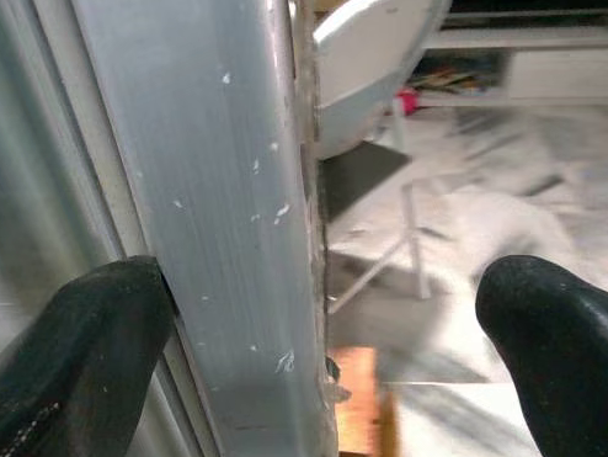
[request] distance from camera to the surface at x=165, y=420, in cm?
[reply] 13.0cm
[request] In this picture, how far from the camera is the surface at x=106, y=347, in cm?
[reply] 7.0cm
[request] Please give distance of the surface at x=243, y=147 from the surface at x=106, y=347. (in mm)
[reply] 36mm
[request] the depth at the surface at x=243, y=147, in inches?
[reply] 3.1in
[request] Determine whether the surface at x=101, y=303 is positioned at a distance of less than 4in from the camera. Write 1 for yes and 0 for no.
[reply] 1
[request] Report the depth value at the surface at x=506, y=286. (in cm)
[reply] 9.5cm
